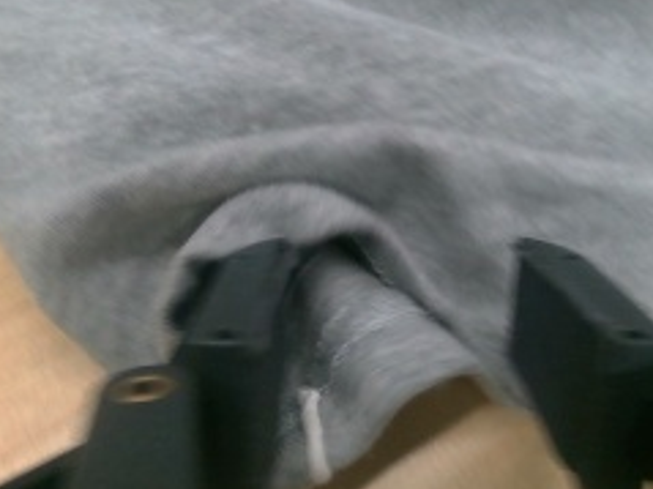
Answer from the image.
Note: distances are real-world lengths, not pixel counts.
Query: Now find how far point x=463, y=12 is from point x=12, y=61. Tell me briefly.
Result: Going straight from point x=12, y=61 to point x=463, y=12 covers 9.7 centimeters.
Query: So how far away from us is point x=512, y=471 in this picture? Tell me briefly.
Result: Judging by eye, point x=512, y=471 is 10.4 centimeters from the camera.
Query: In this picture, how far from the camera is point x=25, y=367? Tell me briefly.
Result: The camera sees point x=25, y=367 at a depth of 11.2 centimeters.
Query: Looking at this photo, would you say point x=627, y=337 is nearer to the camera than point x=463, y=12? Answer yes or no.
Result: yes
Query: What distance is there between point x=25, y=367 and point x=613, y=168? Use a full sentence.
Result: Measured point to point, point x=25, y=367 and point x=613, y=168 are 11.8 centimeters apart.
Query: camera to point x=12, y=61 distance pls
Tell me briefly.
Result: The distance from the camera to point x=12, y=61 is 11.5 centimeters.
